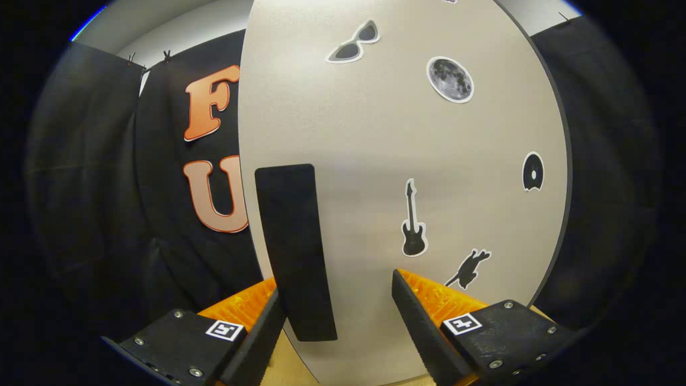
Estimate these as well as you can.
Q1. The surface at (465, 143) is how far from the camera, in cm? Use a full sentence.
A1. In this image, the depth of the surface at (465, 143) is roughly 14.1 centimeters.

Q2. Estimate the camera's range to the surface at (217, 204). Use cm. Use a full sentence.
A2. The z-distance from the camera to the surface at (217, 204) is 69.0 centimeters.

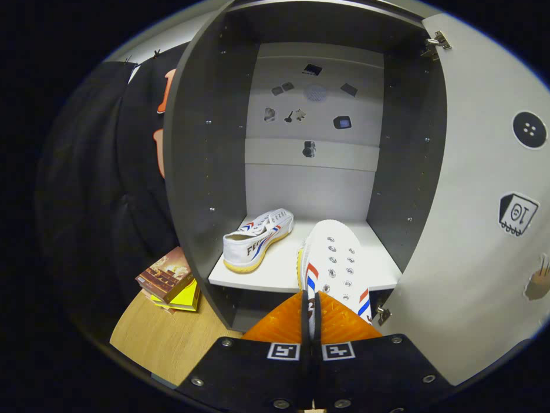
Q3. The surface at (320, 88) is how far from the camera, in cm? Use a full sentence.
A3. In this image, the depth of the surface at (320, 88) is roughly 38.2 centimeters.

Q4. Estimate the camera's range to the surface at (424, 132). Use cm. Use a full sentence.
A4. The z-distance from the camera to the surface at (424, 132) is 21.6 centimeters.

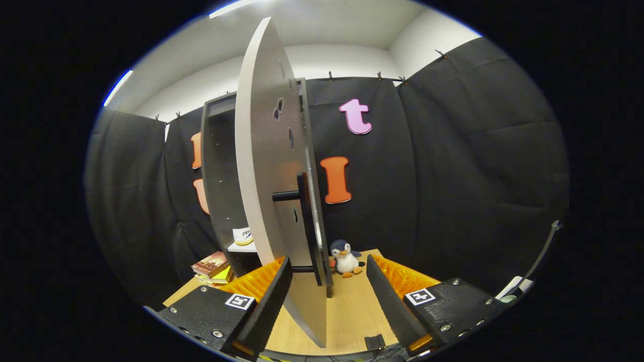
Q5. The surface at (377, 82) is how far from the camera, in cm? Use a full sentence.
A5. In this image, the depth of the surface at (377, 82) is roughly 85.4 centimeters.

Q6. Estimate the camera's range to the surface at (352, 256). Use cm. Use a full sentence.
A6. The z-distance from the camera to the surface at (352, 256) is 70.1 centimeters.

